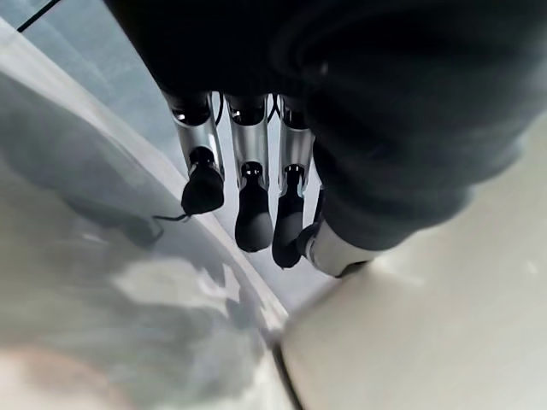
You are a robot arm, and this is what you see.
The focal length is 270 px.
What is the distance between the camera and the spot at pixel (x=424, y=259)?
Roughly 114 millimeters.

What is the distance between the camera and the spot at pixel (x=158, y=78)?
Roughly 70 millimeters.

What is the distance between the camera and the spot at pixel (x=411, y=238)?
Roughly 111 millimeters.

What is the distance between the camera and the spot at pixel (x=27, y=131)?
Roughly 69 millimeters.

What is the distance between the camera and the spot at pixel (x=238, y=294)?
Roughly 135 millimeters.

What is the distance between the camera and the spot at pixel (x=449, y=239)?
Roughly 121 millimeters.

